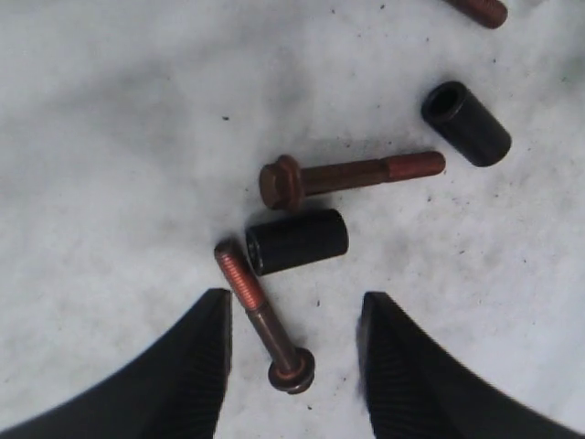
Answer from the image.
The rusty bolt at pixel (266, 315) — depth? ~6.7 in.
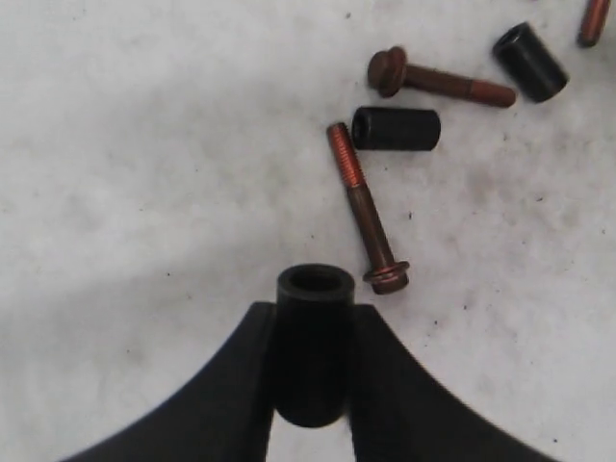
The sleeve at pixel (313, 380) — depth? ~4.2 in.
